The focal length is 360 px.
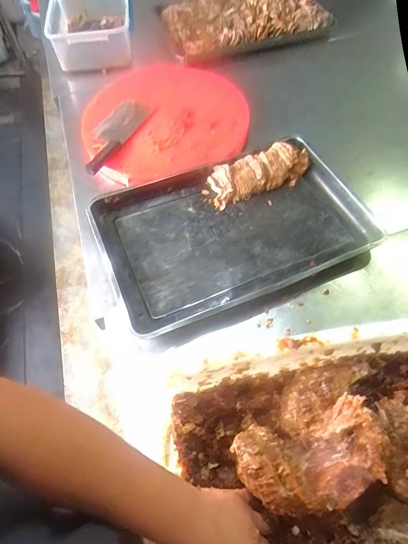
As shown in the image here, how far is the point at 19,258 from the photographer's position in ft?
5.959

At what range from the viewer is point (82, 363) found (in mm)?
1543

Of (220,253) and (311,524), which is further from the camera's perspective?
(220,253)

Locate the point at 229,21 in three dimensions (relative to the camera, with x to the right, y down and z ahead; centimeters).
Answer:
(7.8, -77.6, 109.4)

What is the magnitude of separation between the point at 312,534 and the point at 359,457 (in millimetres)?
120

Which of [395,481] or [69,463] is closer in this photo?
[69,463]

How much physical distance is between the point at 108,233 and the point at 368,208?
0.598 meters

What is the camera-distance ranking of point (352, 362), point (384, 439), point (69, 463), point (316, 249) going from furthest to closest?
point (316, 249) → point (352, 362) → point (384, 439) → point (69, 463)

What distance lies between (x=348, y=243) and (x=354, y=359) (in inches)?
11.81

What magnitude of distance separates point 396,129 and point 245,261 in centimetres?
63.2

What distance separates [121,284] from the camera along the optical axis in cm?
76.2

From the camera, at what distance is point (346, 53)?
44.86 inches

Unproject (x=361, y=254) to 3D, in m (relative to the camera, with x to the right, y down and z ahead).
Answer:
(0.335, -0.037, 0.762)

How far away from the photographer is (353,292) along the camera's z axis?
2.437 feet

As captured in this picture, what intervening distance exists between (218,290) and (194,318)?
10.5 centimetres

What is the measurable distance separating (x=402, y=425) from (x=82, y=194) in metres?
0.796

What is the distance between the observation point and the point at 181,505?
36.2 cm

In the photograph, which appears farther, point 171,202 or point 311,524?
point 171,202

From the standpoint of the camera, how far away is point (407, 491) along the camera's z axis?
1.492 ft

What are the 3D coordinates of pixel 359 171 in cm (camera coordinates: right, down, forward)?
(39.1, -25.4, 89.6)

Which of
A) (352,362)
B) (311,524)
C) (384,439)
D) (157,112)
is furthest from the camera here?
(157,112)

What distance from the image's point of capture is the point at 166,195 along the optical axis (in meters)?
0.875

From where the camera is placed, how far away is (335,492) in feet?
1.369
